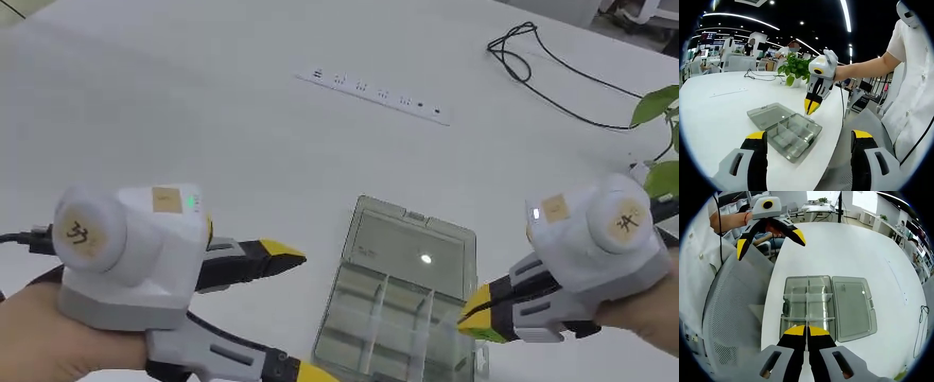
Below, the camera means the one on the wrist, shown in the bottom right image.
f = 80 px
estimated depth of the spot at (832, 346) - 6 cm
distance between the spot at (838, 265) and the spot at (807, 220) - 293 cm
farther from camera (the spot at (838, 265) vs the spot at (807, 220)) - the spot at (807, 220)
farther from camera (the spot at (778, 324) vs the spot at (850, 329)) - the spot at (778, 324)
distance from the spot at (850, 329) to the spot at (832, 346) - 13 cm
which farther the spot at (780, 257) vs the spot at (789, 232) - the spot at (780, 257)
